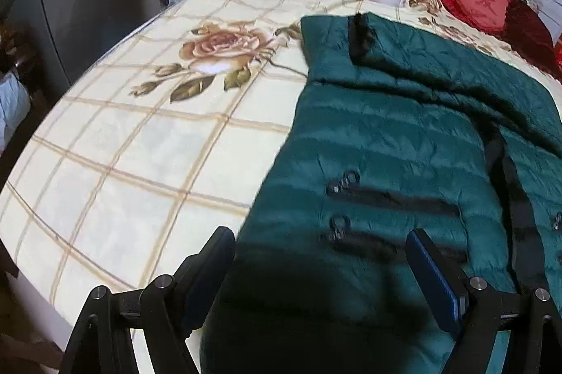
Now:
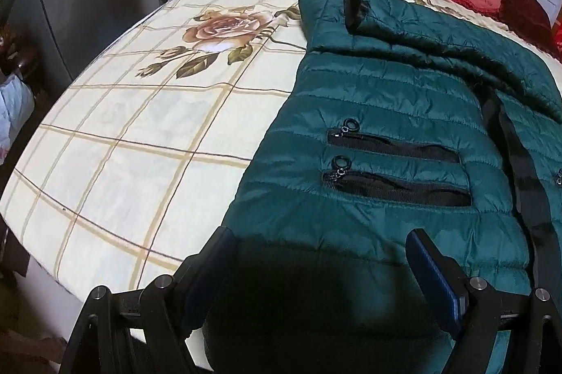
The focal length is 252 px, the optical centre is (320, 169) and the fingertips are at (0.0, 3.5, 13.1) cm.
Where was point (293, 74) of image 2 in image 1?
[292, 106]
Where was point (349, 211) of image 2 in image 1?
[346, 275]
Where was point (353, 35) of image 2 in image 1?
[357, 66]
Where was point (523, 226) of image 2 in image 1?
[515, 282]
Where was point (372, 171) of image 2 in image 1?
[370, 230]
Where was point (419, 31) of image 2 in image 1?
[427, 65]
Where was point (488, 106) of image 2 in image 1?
[492, 147]
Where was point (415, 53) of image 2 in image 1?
[421, 88]
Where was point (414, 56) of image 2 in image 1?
[420, 92]
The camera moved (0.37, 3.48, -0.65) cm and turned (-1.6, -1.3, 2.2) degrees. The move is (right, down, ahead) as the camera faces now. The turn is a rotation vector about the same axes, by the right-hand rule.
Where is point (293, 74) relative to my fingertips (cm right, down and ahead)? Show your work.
Same point in image 1: (292, 106)
Lens distortion: too large to triangulate
Depth ≈ 28.7 cm
Right of the camera ≈ -3.3 cm
Down from the camera ≈ -11.5 cm
From the fingertips = (right, down, depth) - fingertips = (-3.3, -11.5, 28.7) - (0.0, 3.5, 13.1) = (-3.3, -15.0, 15.6) cm
If I closed now, would that point be between the fingertips? no
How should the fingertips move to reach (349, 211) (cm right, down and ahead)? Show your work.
Same point in image 1: (346, 275)
Lens distortion: too large to triangulate
Depth ≈ 15.3 cm
Right of the camera = (x - centre x) · depth / focal length = (349 - 320) · 15.3 / 252 = 1.8 cm
Down from the camera = (y - centre y) · depth / focal length = (211 - 169) · 15.3 / 252 = 2.6 cm
From the fingertips = (right, down, depth) - fingertips = (1.8, 2.6, 15.3) - (0.0, 3.5, 13.1) = (1.8, -0.9, 2.2) cm
If I closed now, would that point be between the fingertips? no
